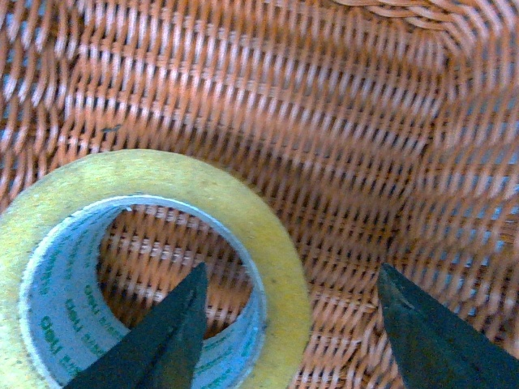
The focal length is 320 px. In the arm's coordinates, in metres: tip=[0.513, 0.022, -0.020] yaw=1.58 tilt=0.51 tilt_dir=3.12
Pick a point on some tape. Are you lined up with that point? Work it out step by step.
Tape: at (58, 324)
Where the gripper would land: (285, 270)
Offset right in the picture ≈ -0.078 m
Offset up in the picture ≈ -0.024 m
Picture right, in the arm's axes = (cos(yaw), sin(yaw)) = (cos(1.58), sin(1.58)) = (-0.009, 1.000)
Picture up, in the arm's axes = (-sin(yaw), cos(yaw)) = (-1.000, -0.009)
Move = offset right * picture right + offset up * picture up = -0.078 * (-0.009, 1.000) + (-0.024) * (-1.000, -0.009) = (0.025, -0.078) m
Target = tip + move = (0.513, 0.022) + (0.025, -0.078) = (0.538, -0.056) m
Length of the move = sqrt(0.025^2 + (-0.078)^2) = 0.082 m
Lined up (within 0.02 m)? 0.082 >= 0.02, so no
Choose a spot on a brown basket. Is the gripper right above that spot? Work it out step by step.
Brown basket: at (366, 113)
Where the gripper would land: (285, 270)
Offset right in the picture ≈ 0.043 m
Offset up in the picture ≈ 0.063 m
Picture right, in the arm's axes = (cos(yaw), sin(yaw)) = (cos(1.58), sin(1.58)) = (-0.009, 1.000)
Picture up, in the arm's axes = (-sin(yaw), cos(yaw)) = (-1.000, -0.009)
Move = offset right * picture right + offset up * picture up = 0.043 * (-0.009, 1.000) + 0.063 * (-1.000, -0.009) = (-0.063, 0.042) m
Target = tip + move = (0.513, 0.022) + (-0.063, 0.042) = (0.450, 0.064) m
Length of the move = sqrt((-0.063)^2 + 0.042^2) = 0.076 m
Lined up (within 0.02 m)? 0.076 >= 0.02, so no
